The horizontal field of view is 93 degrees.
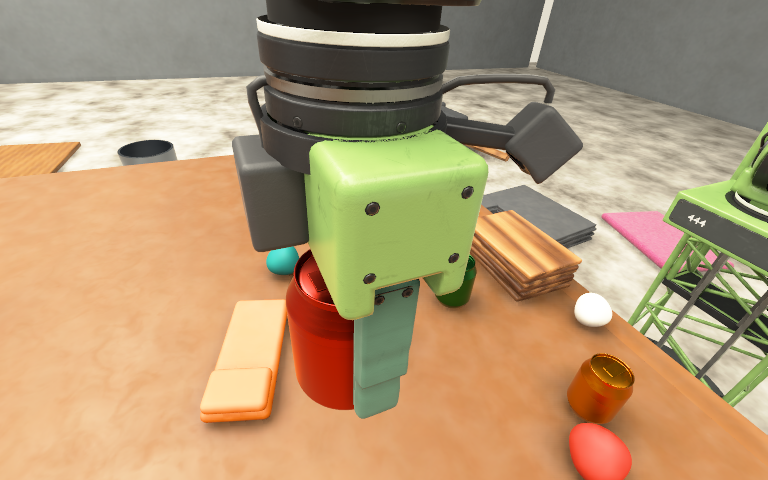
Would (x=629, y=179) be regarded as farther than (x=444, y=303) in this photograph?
Yes

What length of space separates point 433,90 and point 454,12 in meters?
7.231

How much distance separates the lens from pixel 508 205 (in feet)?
7.947

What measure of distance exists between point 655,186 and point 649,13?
406.0 centimetres

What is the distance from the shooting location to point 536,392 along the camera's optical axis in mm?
479

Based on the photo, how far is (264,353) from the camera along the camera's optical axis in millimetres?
486

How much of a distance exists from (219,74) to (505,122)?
4.076 metres

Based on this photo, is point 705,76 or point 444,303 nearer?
point 444,303

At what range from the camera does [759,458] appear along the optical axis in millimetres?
425

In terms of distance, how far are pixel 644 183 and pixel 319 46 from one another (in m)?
3.736

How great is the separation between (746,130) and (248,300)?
6309mm

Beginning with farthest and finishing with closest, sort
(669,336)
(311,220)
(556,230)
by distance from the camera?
(556,230)
(669,336)
(311,220)

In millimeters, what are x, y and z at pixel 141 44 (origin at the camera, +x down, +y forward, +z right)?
(-2552, 4781, -3166)

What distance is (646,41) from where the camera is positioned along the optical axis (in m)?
5.489

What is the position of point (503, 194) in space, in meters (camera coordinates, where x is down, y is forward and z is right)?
(-0.317, 2.548, 0.831)

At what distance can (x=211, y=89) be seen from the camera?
4766 millimetres

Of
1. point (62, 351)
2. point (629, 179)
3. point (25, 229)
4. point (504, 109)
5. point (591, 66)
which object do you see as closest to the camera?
point (62, 351)

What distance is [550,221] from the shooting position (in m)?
2.282

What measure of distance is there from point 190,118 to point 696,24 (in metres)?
6.492

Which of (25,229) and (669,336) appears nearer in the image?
(25,229)

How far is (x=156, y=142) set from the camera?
8.820ft

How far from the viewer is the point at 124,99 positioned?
422.0 centimetres

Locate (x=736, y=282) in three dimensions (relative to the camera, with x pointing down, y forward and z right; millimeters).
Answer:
(239, 2057, 1980)
